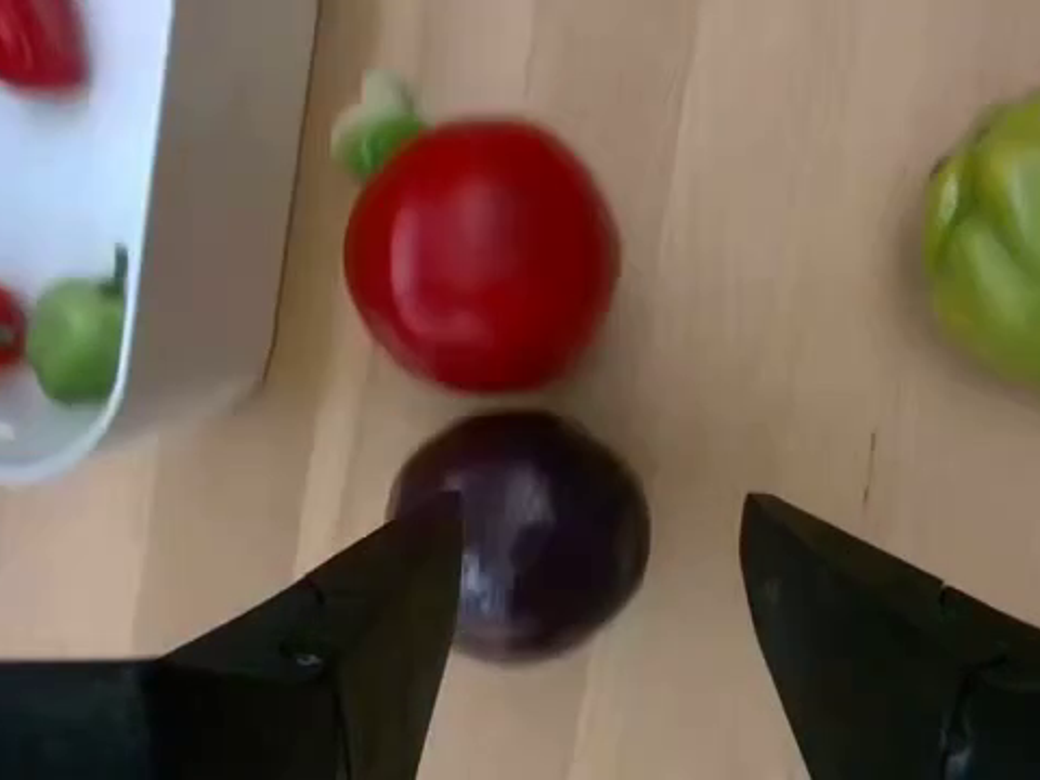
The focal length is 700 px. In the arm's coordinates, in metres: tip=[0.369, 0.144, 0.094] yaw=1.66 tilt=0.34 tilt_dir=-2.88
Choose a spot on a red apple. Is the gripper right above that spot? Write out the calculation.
Red apple: pixel (477, 256)
Spot straight below the gripper: (603, 471)
Gap right in the image ≈ -0.028 m
Gap up in the image ≈ 0.050 m
Image right, in the arm's axes = (cos(yaw), sin(yaw)) = (cos(1.66), sin(1.66)) = (-0.089, 0.996)
Image up, in the arm's axes = (-sin(yaw), cos(yaw)) = (-0.996, -0.089)
Move = gap right × image right + gap up × image up = -0.028 × (-0.089, 0.996) + 0.050 × (-0.996, -0.089) = (-0.047, -0.032) m
Goal = tip + move = (0.369, 0.144) + (-0.047, -0.032) = (0.322, 0.112) m
Length of the move = √((-0.047)² + (-0.032)²) = 0.057 m
Lined up (within 0.02 m)? 0.057 ≥ 0.02, so no
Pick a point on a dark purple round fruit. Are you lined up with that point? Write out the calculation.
Dark purple round fruit: pixel (538, 531)
Spot straight below the gripper: (603, 471)
Gap right in the image ≈ -0.015 m
Gap up in the image ≈ -0.014 m
Image right, in the arm's axes = (cos(yaw), sin(yaw)) = (cos(1.66), sin(1.66)) = (-0.089, 0.996)
Image up, in the arm's axes = (-sin(yaw), cos(yaw)) = (-0.996, -0.089)
Move = gap right × image right + gap up × image up = -0.015 × (-0.089, 0.996) + (-0.014) × (-0.996, -0.089) = (0.015, -0.014) m
Goal = tip + move = (0.369, 0.144) + (0.015, -0.014) = (0.384, 0.130) m
Length of the move = √(0.015² + (-0.014)²) = 0.021 m
Lined up (within 0.02 m)? 0.021 ≥ 0.02, so no
